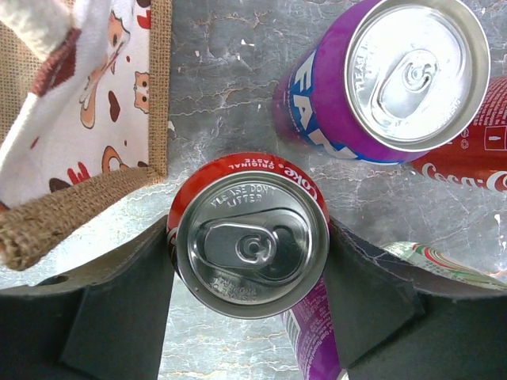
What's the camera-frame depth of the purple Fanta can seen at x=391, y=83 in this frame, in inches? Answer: Its depth is about 4.2 in.
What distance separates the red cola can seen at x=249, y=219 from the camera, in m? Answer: It's 0.115 m away.
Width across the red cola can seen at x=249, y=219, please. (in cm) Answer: Just about 6.2 cm.
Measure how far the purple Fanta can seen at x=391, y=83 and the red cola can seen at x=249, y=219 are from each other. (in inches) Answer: Just about 2.7 in.
